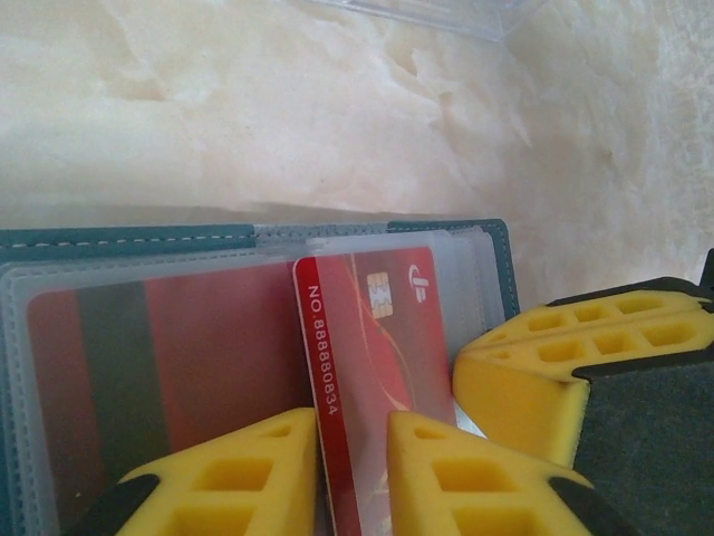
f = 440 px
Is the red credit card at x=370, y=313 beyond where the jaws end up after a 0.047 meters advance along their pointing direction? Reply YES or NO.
NO.
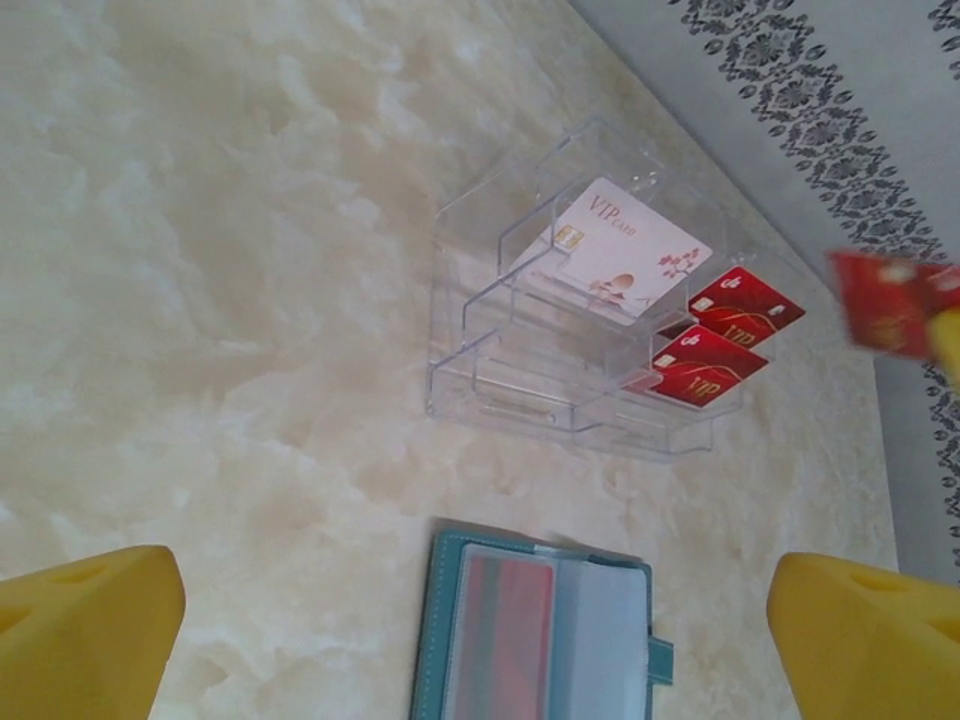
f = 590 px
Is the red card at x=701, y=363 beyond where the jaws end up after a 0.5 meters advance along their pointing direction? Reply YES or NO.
NO.
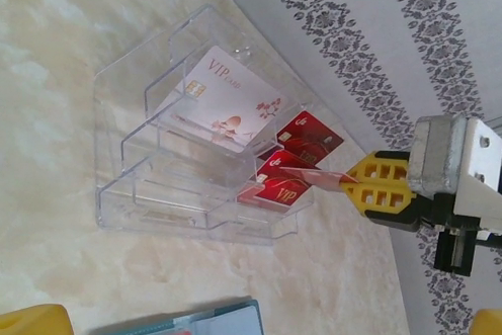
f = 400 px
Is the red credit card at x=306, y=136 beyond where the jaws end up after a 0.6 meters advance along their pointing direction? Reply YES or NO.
NO.
